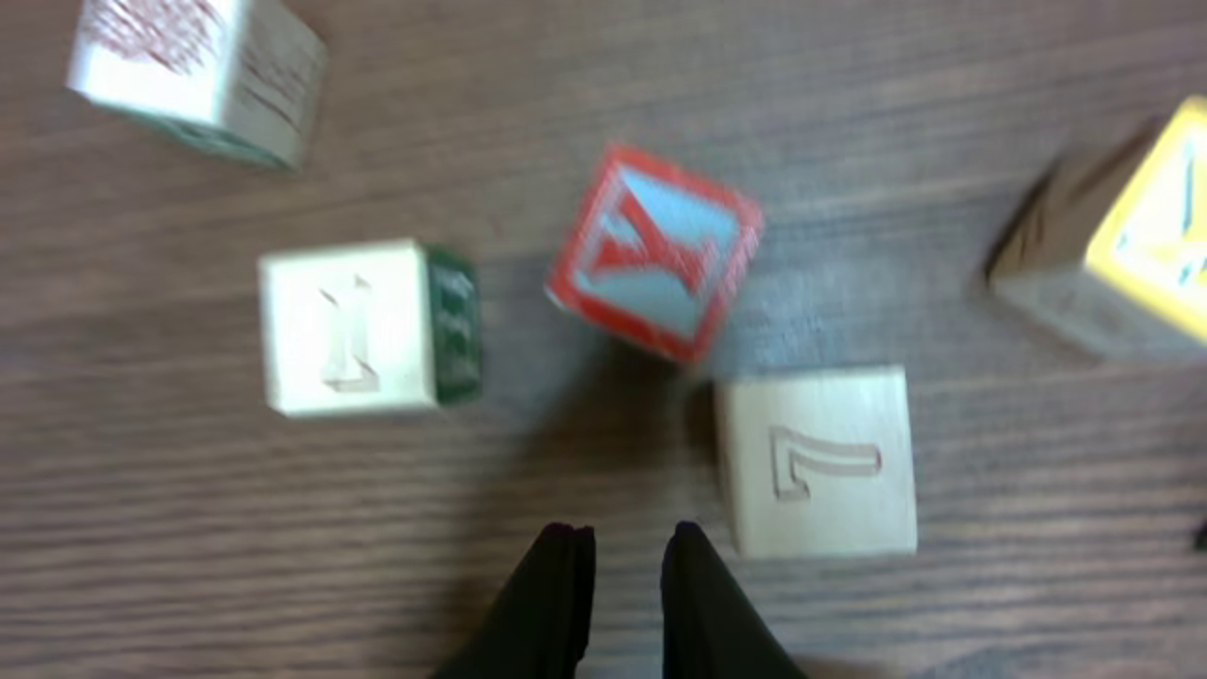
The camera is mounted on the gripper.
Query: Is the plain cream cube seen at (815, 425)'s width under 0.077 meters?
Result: yes
